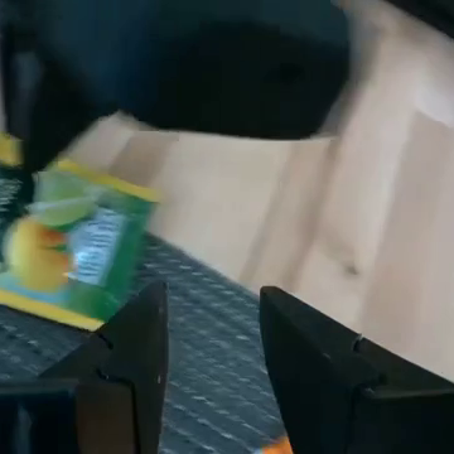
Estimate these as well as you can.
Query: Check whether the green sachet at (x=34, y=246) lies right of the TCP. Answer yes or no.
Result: No
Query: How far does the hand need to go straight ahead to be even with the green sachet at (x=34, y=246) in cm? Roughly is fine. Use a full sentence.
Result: The forward offset of the green sachet at (x=34, y=246) from the gripper's fingertips along the gripper's pointing direction is 5 centimeters.
